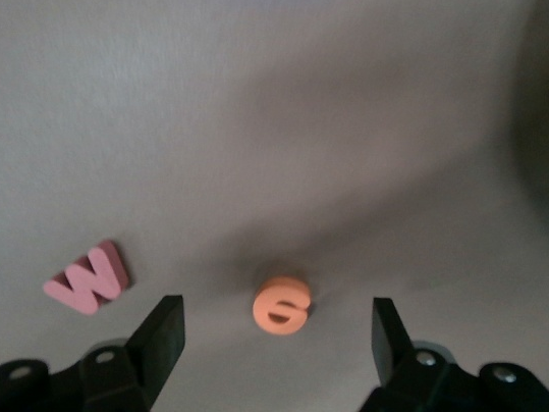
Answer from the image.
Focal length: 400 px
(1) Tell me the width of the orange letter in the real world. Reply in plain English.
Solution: Maybe 0.026 m.
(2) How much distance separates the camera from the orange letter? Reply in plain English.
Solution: Around 0.181 m.
